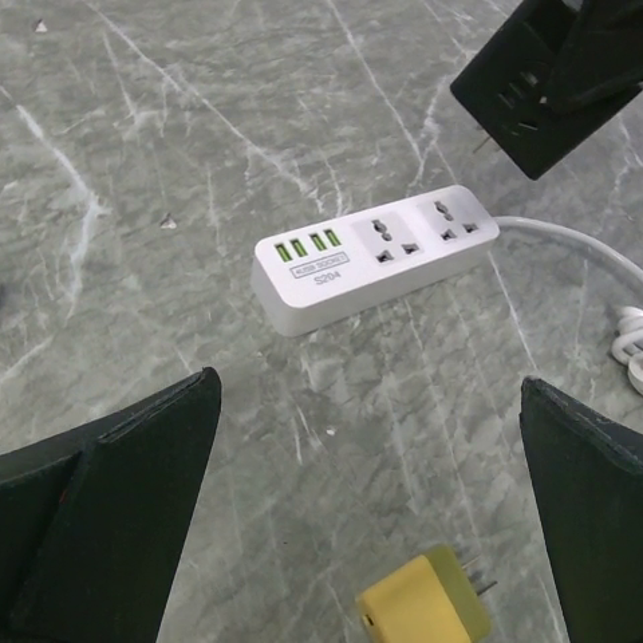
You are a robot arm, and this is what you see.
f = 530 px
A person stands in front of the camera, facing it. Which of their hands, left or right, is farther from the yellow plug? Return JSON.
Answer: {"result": "right"}
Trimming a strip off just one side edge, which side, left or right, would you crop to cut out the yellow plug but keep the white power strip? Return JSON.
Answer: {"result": "right"}
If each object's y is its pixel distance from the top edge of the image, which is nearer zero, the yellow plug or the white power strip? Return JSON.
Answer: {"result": "the white power strip"}
